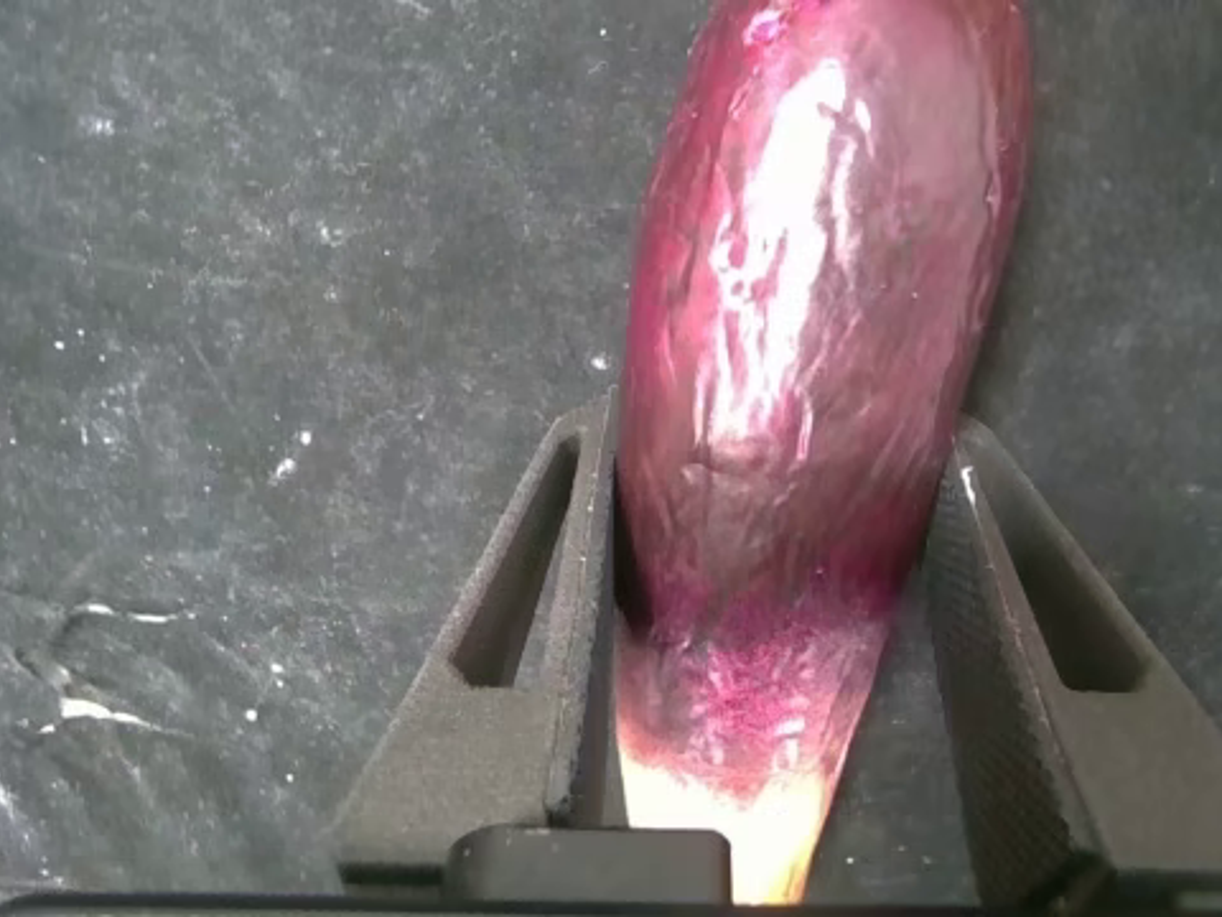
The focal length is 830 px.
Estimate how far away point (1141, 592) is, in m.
0.136
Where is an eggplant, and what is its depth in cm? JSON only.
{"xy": [828, 207], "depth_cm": 8.9}
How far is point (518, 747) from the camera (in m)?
0.074
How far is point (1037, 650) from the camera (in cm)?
8.2
